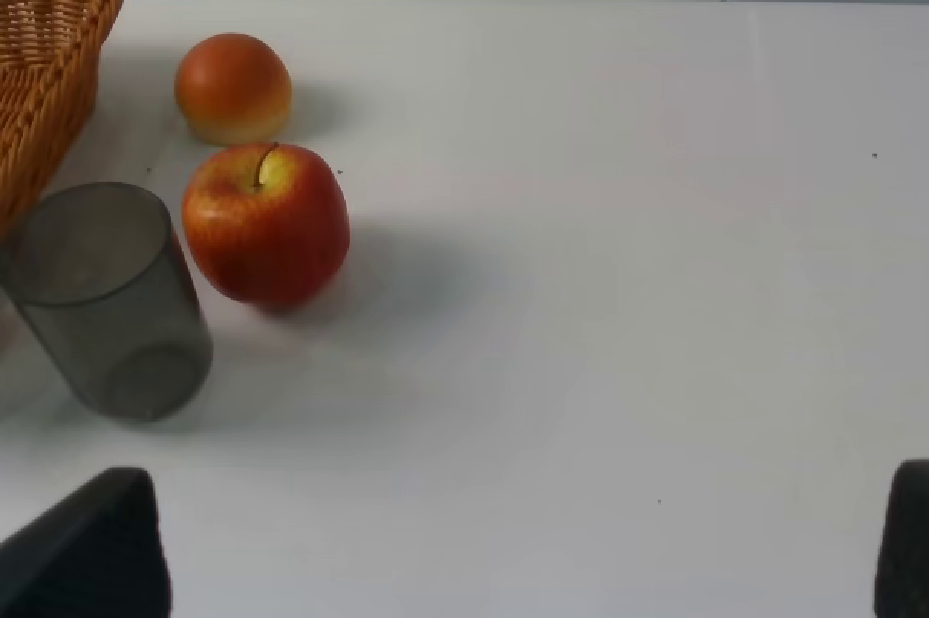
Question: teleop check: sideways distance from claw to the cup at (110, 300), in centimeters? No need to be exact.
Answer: left: 15

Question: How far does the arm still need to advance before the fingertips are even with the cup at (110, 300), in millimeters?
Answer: 222

